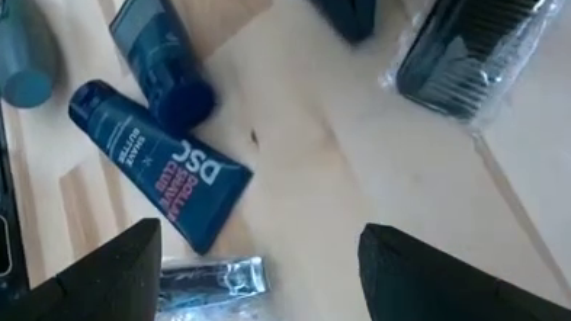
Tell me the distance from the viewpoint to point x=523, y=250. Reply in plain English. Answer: From the lens, point x=523, y=250 is about 0.150 meters away.
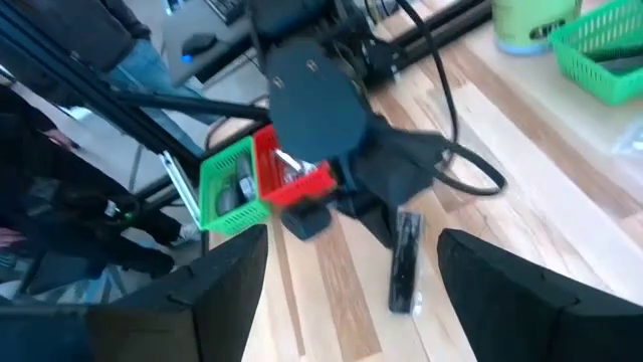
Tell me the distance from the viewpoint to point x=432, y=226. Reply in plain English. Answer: From the lens, point x=432, y=226 is about 0.398 meters away.
